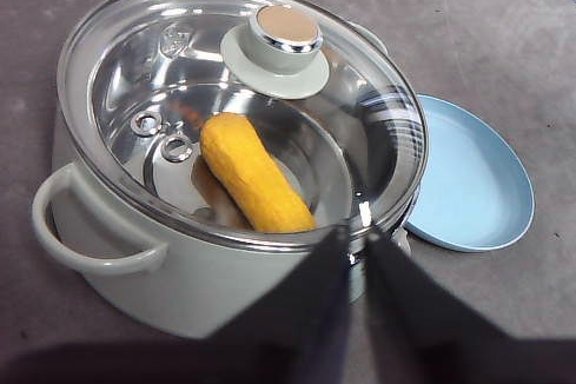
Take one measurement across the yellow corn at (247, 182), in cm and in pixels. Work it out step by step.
True span ~ 4.0 cm
Edge pixels: (230, 195), (277, 162)
Span in pixels = sqrt((277 - 230)**2 + (195 - 162)**2) = 57 px
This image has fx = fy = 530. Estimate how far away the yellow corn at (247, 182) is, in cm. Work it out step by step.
Distance from the camera = focal length * true span / span in pixels = 530 * 4.0 / 57 = 37.2 cm
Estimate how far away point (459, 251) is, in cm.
50.2
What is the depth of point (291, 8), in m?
0.340
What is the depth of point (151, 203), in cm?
27.6
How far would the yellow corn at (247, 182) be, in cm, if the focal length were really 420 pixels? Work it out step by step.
Distance from the camera = focal length * true span / span in pixels = 420 * 4.0 / 57 = 29.5 cm
